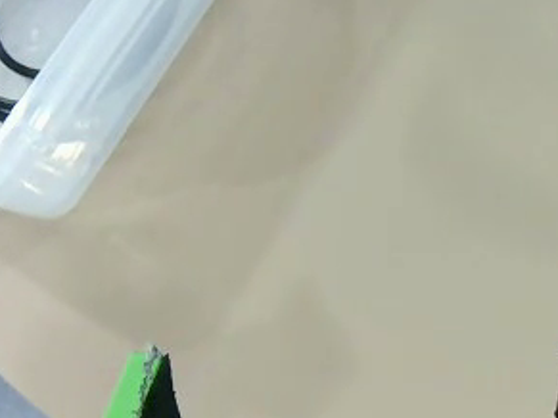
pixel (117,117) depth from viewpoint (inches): 14.7
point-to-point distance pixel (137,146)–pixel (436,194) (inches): 6.7
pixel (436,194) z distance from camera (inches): 14.2
